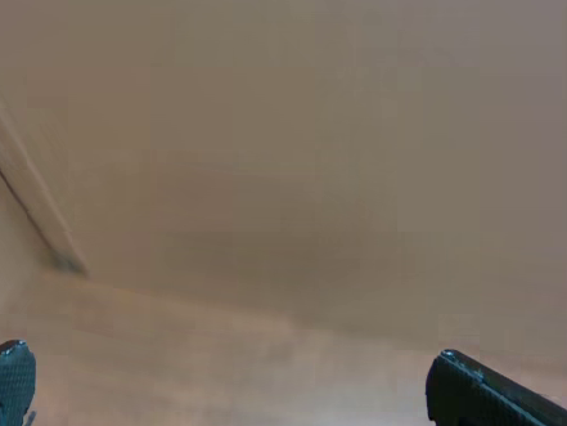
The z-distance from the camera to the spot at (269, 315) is 72.7 centimeters.
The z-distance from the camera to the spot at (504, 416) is 7.4 centimeters.
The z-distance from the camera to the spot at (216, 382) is 63.6 centimeters.
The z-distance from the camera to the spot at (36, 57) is 41.0 centimeters.
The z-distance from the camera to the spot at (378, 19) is 35.0 centimeters.
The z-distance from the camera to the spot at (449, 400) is 9.1 centimeters.
